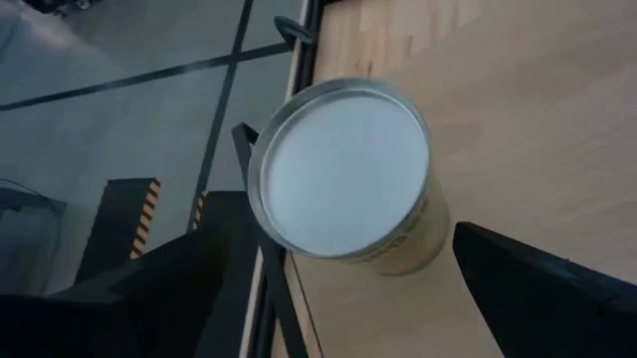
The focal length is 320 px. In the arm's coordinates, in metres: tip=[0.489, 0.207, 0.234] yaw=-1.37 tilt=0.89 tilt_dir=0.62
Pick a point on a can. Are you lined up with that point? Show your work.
Can: at (346, 179)
Where the gripper would land, going straight down: (350, 238)
Offset right in the picture ≈ 0.001 m
Offset up in the picture ≈ 0.020 m
Picture right, in the arm's axes = (cos(yaw), sin(yaw)) = (cos(-1.37), sin(-1.37)) = (0.199, -0.980)
Picture up, in the arm's axes = (-sin(yaw), cos(yaw)) = (0.980, 0.199)
Move = offset right · picture right + offset up · picture up = 0.001 · (0.199, -0.980) + 0.020 · (0.980, 0.199) = (0.020, 0.003) m
New position = tip + move = (0.489, 0.207) + (0.020, 0.003) = (0.509, 0.210) m
Distance to move = √(0.020² + 0.003²) = 0.02022 m
Lined up (within 0.02 m)? 0.02022 ≥ 0.02, so no
